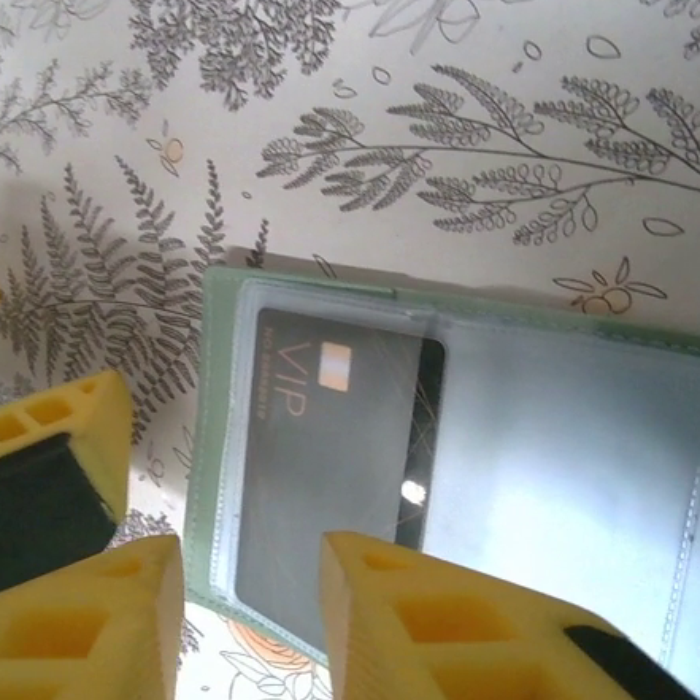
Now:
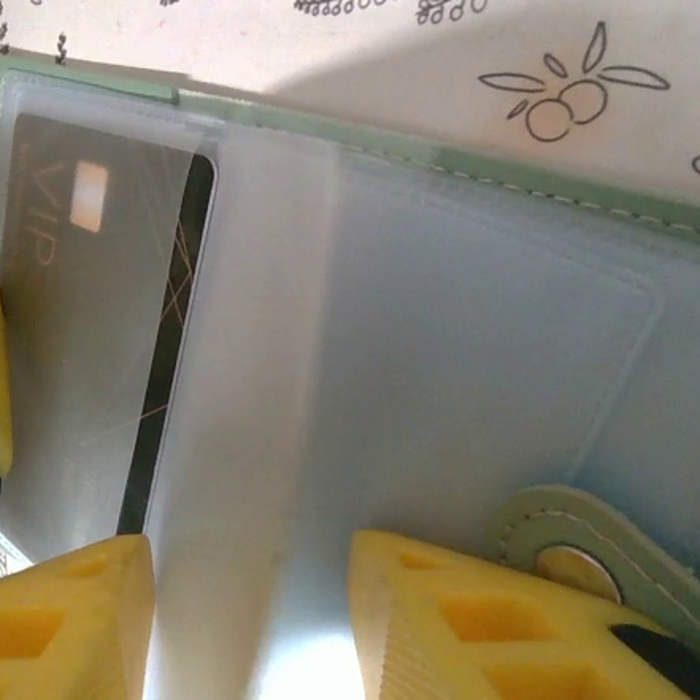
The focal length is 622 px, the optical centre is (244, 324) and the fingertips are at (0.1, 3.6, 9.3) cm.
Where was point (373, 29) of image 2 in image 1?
[485, 244]
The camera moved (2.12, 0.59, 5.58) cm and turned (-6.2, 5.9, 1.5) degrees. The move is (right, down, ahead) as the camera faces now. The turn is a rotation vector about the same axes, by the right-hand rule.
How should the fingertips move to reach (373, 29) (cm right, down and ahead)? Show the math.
In image 1: (485, 244)
Lens distortion: small
Corrected for the turn = (485, 244) rotated by (6.2, -5.9, -1.5) degrees = (415, 173)
Disparity in y = 173 − 29 = 144 px
Pixels from centre = 173 − 324 = -151 px
Depth = (focal length × move down − pixels from centre × move ahead) / disparity = (622 × 0.59 − (-151) × 5.58) / 144 = (366.98 − (-842.58)) / 144 = 1209.56 / 144 = 8.4 cm
Right of the camera = (x − centre x) × depth / focal length = (373 − 244) × 8.4 / 622 = 1.7 cm
Down from the camera = (y − centre y) × depth / focal length = (29 − 324) × 8.4 / 622 = -4.0 cm
From the fingertips = (right, down, depth) − fingertips = (1.7, -4.0, 8.4) − (0.1, 3.6, 9.3) = (1.6, -7.6, -0.9) cm
Between the fingers? no
